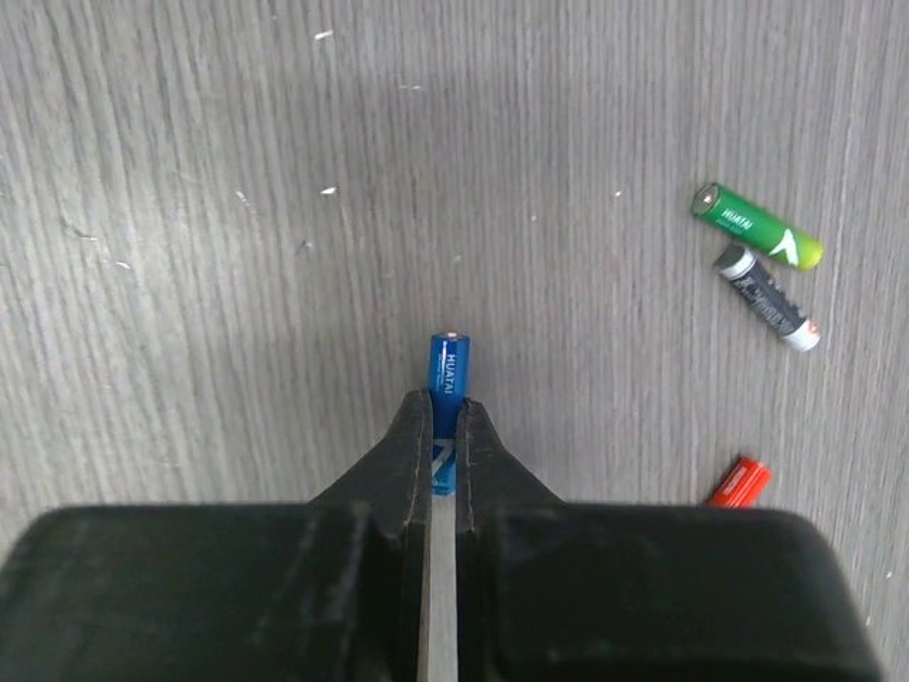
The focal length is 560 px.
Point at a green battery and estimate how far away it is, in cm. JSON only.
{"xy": [756, 228], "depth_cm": 15.6}
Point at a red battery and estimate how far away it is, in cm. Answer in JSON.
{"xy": [736, 483], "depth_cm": 18.0}
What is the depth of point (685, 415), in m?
0.176
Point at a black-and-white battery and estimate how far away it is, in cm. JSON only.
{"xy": [767, 297], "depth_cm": 16.3}
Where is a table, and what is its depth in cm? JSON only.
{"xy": [213, 213], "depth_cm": 12.8}
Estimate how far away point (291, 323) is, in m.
0.138
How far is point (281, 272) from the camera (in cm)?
13.5
